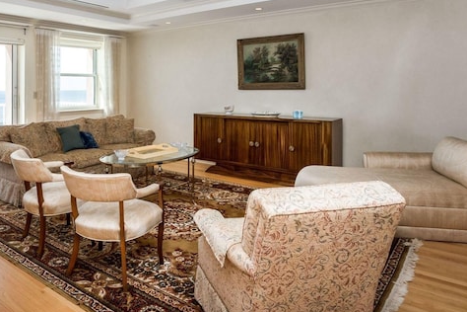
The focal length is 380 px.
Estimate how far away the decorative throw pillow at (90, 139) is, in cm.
557.8
